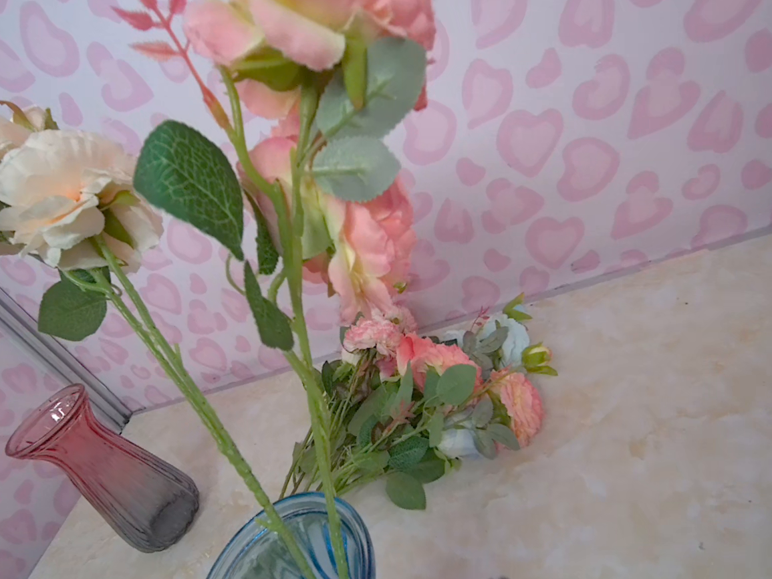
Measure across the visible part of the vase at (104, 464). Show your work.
Actual span ≈ 23.0 cm
Edges: (33, 411), (188, 528)
Apparent span = √((188 - 33)² + (528 - 411)²) = 194 px
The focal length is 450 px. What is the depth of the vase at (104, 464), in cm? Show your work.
Depth = focal length · actual span / apparent span = 450 · 23.0 / 194 = 53.4 cm
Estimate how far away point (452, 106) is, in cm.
51.6
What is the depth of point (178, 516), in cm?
59.1
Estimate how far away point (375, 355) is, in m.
0.587
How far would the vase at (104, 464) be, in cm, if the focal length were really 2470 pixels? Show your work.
Depth = focal length · actual span / apparent span = 2470 · 23.0 / 194 = 292.8 cm
